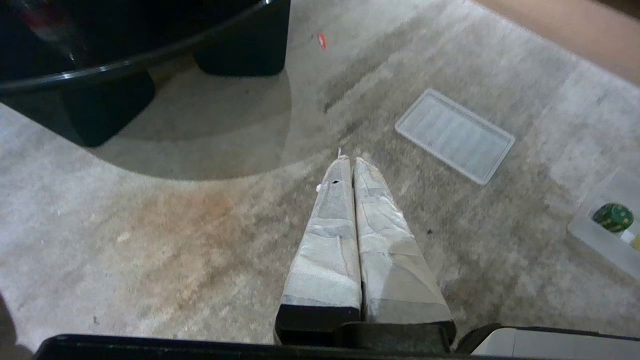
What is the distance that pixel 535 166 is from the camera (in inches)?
32.04

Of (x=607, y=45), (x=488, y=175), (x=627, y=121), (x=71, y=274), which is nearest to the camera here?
(x=71, y=274)

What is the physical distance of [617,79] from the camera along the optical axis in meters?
0.95

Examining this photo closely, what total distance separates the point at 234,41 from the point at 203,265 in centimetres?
54.8

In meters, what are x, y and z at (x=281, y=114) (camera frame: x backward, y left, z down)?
(-0.879, 0.103, -0.199)

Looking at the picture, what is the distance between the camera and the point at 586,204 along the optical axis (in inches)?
30.22

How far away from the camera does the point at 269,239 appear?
723 millimetres

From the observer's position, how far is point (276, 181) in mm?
787

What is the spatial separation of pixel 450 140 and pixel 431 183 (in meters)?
0.14

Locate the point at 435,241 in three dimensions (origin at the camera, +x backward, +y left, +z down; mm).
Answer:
(-724, -264, 123)

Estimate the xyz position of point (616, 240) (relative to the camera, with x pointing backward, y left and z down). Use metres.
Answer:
(-0.730, -0.682, 0.121)

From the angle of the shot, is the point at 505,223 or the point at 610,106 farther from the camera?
the point at 610,106

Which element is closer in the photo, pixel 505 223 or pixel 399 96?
pixel 505 223

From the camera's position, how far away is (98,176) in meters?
0.79

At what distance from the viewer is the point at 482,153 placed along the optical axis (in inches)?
32.55

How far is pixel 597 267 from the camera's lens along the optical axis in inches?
27.69

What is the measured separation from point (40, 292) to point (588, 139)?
136.2 centimetres

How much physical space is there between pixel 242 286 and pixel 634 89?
122.5 centimetres

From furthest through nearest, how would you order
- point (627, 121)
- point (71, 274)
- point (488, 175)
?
point (627, 121), point (488, 175), point (71, 274)

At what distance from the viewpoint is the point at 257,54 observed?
862 mm

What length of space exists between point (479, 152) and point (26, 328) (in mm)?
1078

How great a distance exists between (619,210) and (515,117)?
0.33m

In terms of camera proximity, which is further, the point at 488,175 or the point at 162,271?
the point at 488,175
